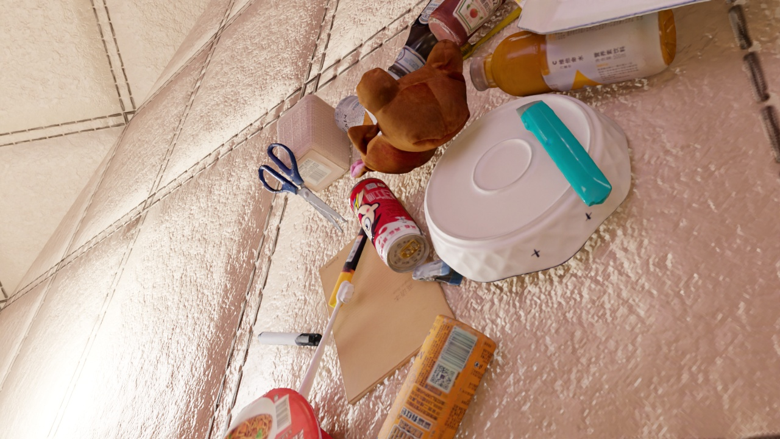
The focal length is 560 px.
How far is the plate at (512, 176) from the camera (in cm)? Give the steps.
Edge pixels: (426, 187), (630, 187)
Physical size across the view ≈ 19.3 cm
Apparent size = 630 - 426 = 204 px
Depth = focal length * physical size / apparent size = 560 * 19.3 / 204 = 53.0 cm
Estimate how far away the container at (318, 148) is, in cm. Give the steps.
Edge pixels: (295, 104), (340, 177)
Physical size across the view ≈ 13.1 cm
Apparent size = sqrt((340 - 295)^2 + (177 - 104)^2) = 86 px
Depth = focal length * physical size / apparent size = 560 * 13.1 / 86 = 85.3 cm
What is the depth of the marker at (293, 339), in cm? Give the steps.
Edge pixels: (257, 338), (320, 340)
Physical size across the view ≈ 8.1 cm
Apparent size = sqrt((320 - 257)^2 + (340 - 338)^2) = 63 px
Depth = focal length * physical size / apparent size = 560 * 8.1 / 63 = 72.0 cm
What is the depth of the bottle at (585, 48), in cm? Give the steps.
Edge pixels: (468, 71), (676, 41)
Physical size across the view ≈ 20.2 cm
Apparent size = sqrt((676 - 468)^2 + (71 - 41)^2) = 210 px
Depth = focal length * physical size / apparent size = 560 * 20.2 / 210 = 53.9 cm
